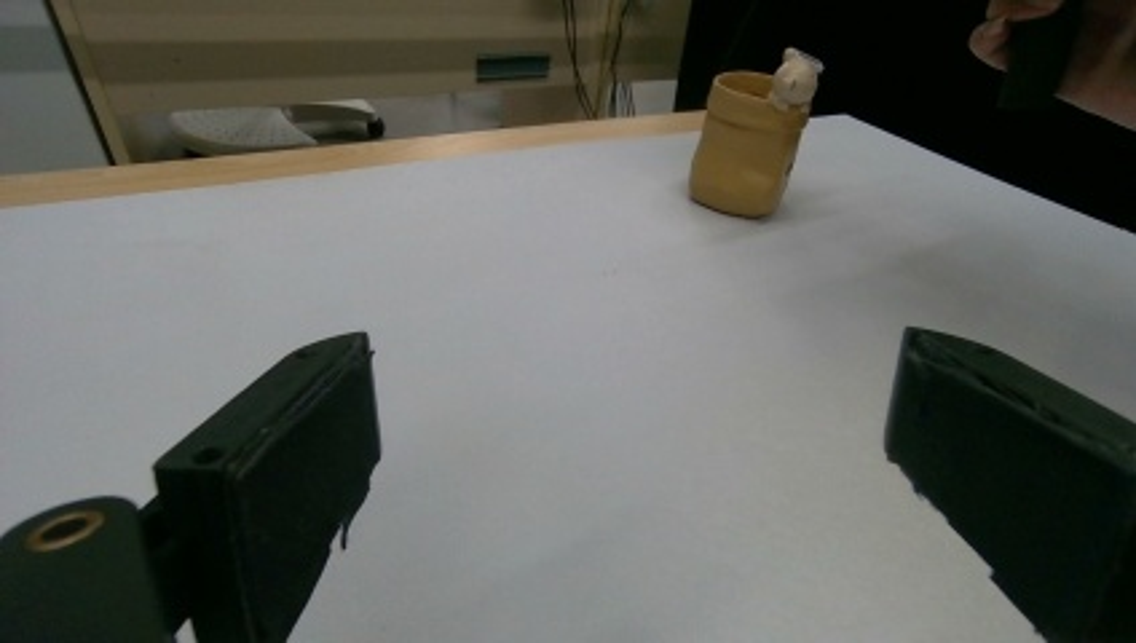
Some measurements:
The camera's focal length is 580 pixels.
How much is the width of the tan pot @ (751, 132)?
The tan pot @ (751, 132): about 2.5 inches.

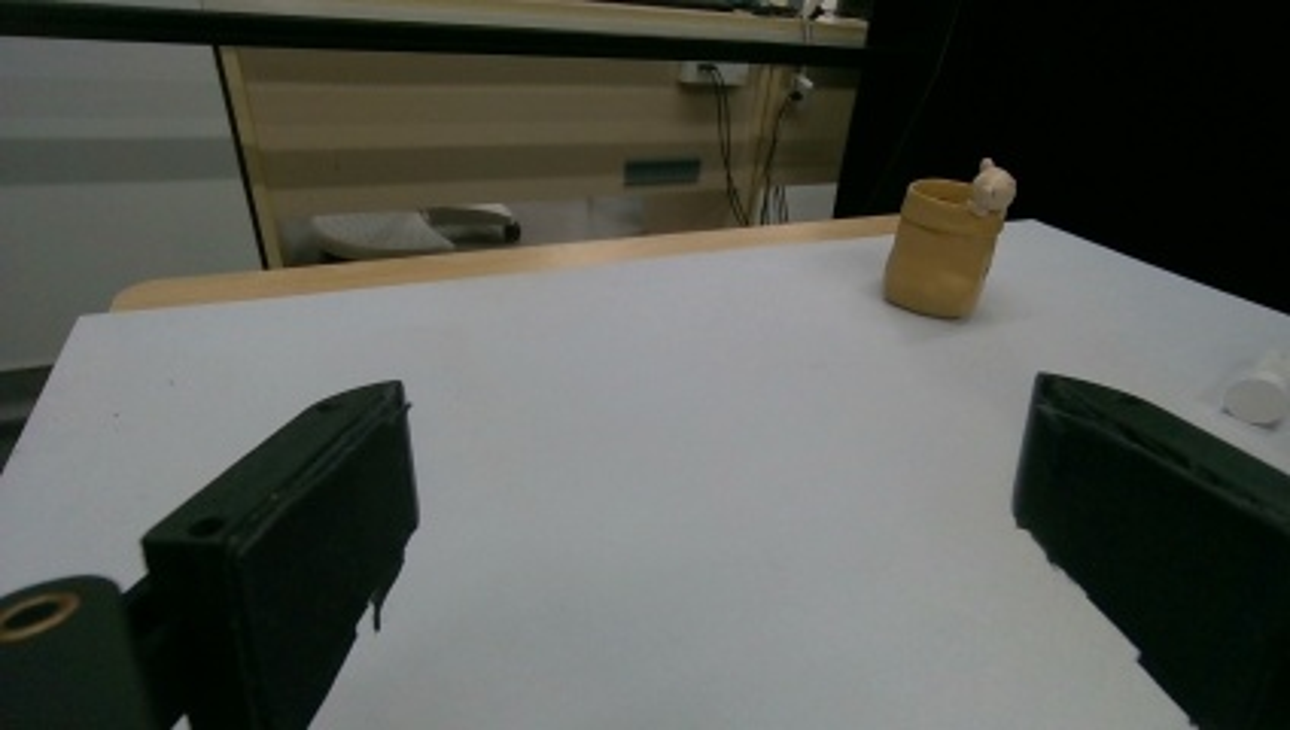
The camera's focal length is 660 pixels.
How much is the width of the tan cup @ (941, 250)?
The tan cup @ (941, 250): about 2.4 inches.

